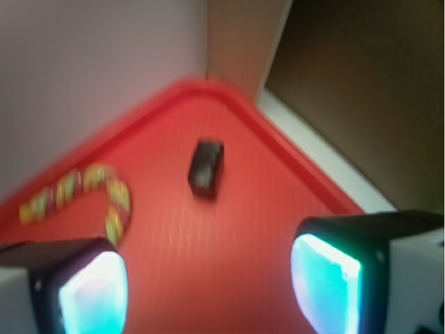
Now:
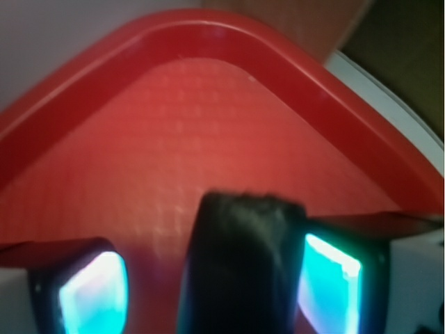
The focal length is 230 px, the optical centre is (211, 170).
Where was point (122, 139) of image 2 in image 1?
[168, 131]
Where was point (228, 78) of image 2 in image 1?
[214, 108]
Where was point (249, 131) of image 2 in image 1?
[221, 130]
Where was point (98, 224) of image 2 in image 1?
[157, 162]
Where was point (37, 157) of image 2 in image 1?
[133, 136]
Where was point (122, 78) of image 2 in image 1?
[169, 106]
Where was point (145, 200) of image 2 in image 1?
[176, 154]
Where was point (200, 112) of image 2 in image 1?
[201, 122]
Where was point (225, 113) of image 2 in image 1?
[212, 123]
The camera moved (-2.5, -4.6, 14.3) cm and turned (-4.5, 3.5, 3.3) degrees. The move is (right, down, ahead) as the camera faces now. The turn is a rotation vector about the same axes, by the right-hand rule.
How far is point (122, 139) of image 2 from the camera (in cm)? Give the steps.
In image 1: (168, 131)
Lens distortion: small
With the camera's turn undone = (168, 131) rotated by (4.5, -3.5, -3.3) degrees = (150, 115)
Parallax in x = 150 - 122 = 28 px
Pixels from centre = 150 - 211 = -61 px
Depth = (focal length * move right - pixels from centre * move ahead) / parallax = (230 * (-2.5) - (-61) * 14.3) / 28 = (-575 - (-872.3)) / 28 = 297.3 / 28 = 10.6 cm
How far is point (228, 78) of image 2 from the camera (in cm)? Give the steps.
In image 1: (214, 108)
Lens distortion: small
With the camera's turn undone = (214, 108) rotated by (4.5, -3.5, -3.3) degrees = (196, 88)
Parallax in x = 196 - 228 = -32 px
Pixels from centre = 196 - 211 = -15 px
Depth = (focal length * move right - pixels from centre * move ahead) / parallax = (230 * (-2.5) - (-15) * 14.3) / (-32) = (-575 - (-214.5)) / (-32) = -360.5 / (-32) = 11.3 cm
